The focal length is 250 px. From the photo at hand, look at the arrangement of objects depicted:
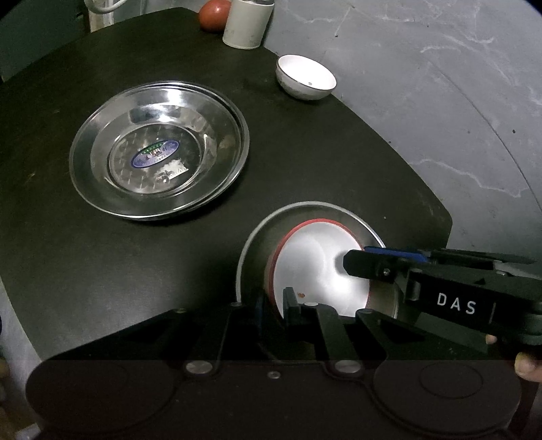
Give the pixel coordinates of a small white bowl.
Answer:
(305,78)

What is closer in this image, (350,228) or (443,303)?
(443,303)

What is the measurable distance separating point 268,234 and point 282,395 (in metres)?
0.122

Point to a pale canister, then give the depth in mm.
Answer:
[247, 24], 296 mm

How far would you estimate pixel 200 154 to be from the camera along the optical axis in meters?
0.224

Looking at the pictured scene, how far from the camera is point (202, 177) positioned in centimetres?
21.2

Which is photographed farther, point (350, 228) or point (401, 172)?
point (401, 172)

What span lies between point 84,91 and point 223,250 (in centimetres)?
28.7

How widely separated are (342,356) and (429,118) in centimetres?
34.8

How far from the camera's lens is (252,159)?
25.1 cm

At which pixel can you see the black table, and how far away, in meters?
(338, 162), 0.289 meters

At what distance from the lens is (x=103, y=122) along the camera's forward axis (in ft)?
0.616

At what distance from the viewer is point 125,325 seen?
0.523 ft

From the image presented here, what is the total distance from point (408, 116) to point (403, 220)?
0.154 m

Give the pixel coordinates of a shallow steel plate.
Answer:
[257, 233]

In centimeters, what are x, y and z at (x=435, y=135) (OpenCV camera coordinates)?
(22.9, -13.5, 28.5)

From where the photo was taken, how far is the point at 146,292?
0.175 meters

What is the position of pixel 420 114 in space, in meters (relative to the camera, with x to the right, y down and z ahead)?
(0.205, -0.163, 0.283)

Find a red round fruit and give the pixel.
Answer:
[213,15]

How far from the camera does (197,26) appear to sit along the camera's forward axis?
0.343 m

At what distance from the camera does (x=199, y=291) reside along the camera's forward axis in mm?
188

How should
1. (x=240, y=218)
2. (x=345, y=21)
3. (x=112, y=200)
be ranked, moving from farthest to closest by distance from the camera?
(x=345, y=21) → (x=240, y=218) → (x=112, y=200)
